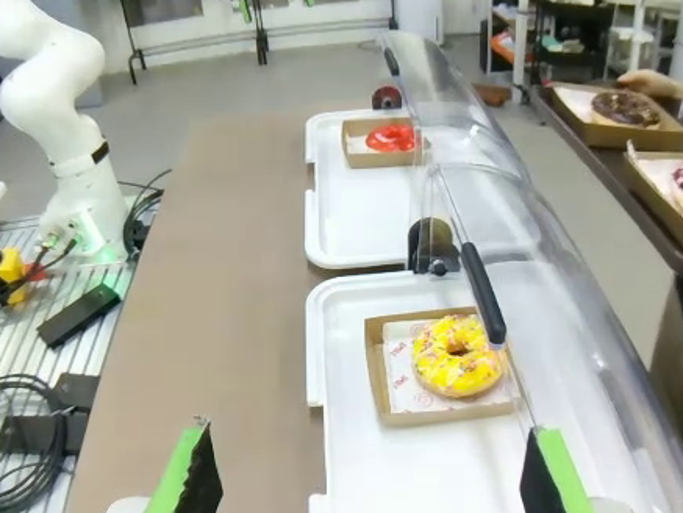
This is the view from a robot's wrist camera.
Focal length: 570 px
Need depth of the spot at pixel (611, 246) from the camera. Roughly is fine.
208 centimeters or so.
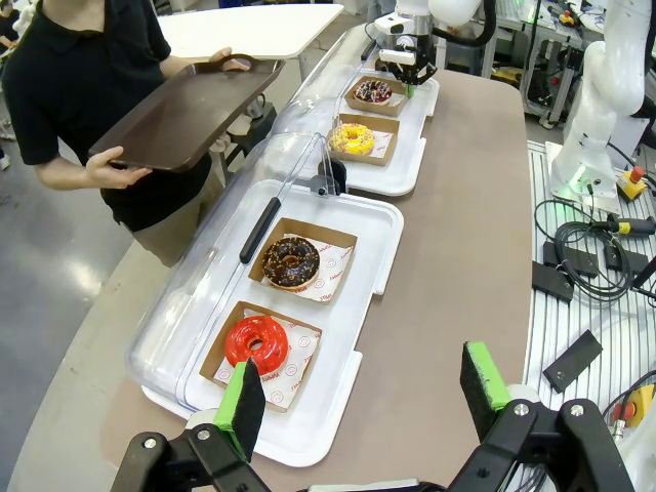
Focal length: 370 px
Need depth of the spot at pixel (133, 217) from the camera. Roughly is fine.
83 centimeters or so.
